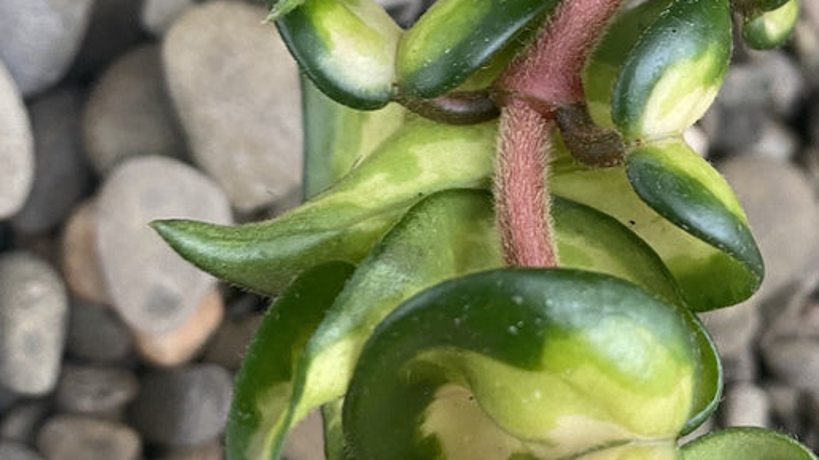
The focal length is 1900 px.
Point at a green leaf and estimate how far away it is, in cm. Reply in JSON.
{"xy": [447, 257], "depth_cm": 21.1}
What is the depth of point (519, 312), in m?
0.18
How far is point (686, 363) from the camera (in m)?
0.19
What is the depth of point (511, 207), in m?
0.21
